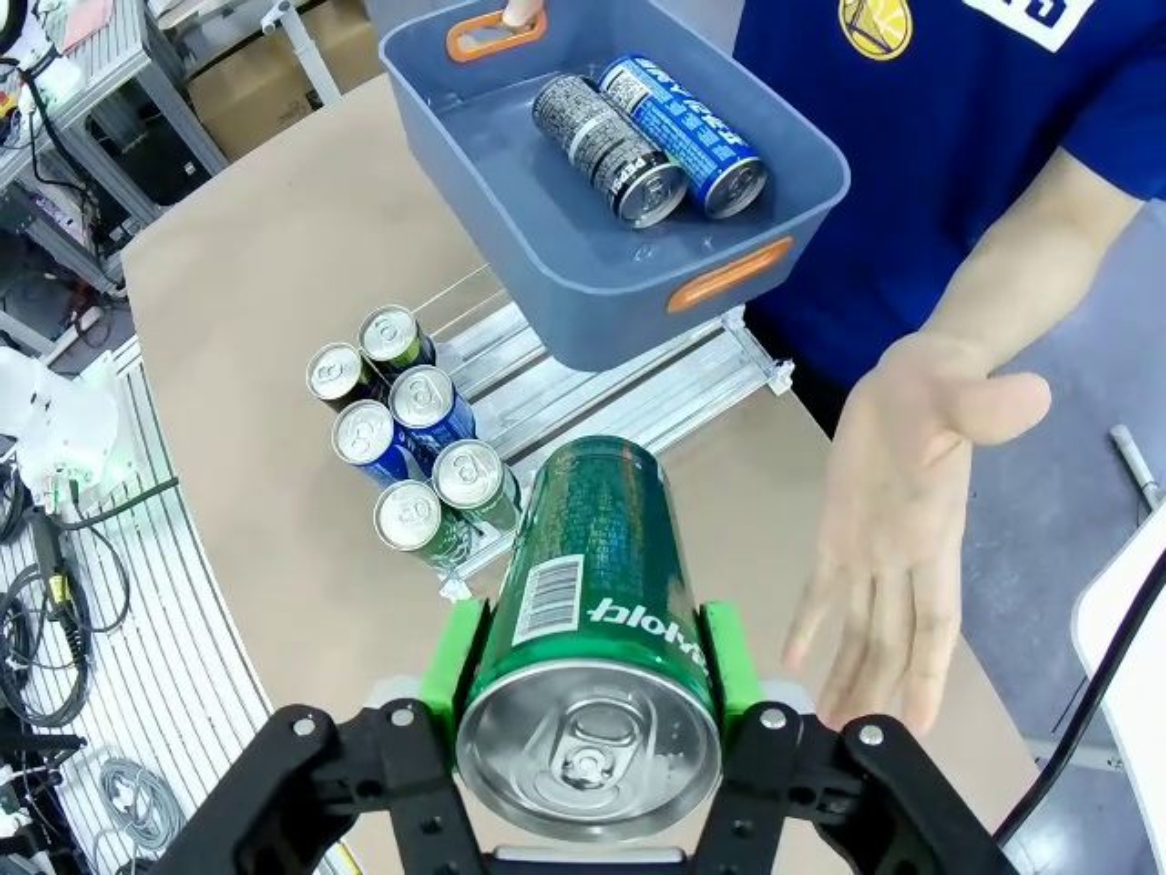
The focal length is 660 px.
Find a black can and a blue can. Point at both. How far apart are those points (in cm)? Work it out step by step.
Black can: at (642, 183), depth ≈ 35.4 cm
Blue can: at (370, 442), depth ≈ 48.1 cm
Offset in the image plane ≈ 24.4 cm
Depth offset = 48.1 − 35.4 = 12.7 cm
Total distance = √(offset in the image plane² + depth offset²) = √(24.4² + 12.7²) = 27.5 cm
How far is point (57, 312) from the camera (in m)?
1.762
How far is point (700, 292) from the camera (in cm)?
33.8
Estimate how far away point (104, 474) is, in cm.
78.4
